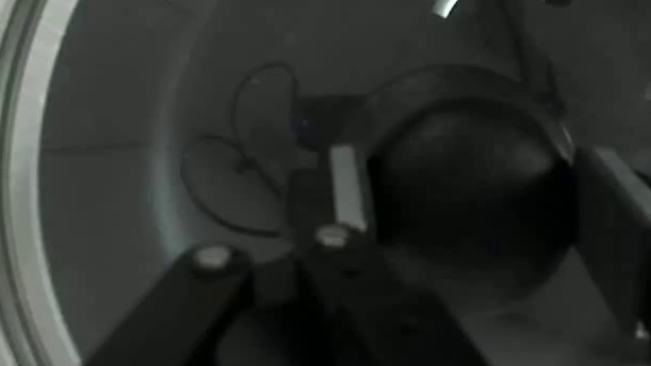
The point at (639,243) is how far from the camera, in cm? Round it. 14 centimetres.
Could you check which is nearer to the camera, the point at (464,97) or the point at (9,256)? Should be the point at (464,97).
Tell me the distance from the viewpoint to the point at (308,244). I need it in cm. Round it. Somewhere near 13 centimetres.
Okay, how far behind the point at (559,143) does the point at (358,80) sit, in cm? Round it. 5 centimetres.
Q: distance between the point at (308,244) and the point at (464,97), in cm? Round it. Just about 5 centimetres.
How far does the point at (639,243) sit from the point at (39,44), in cm? Round it. 16 centimetres or so.
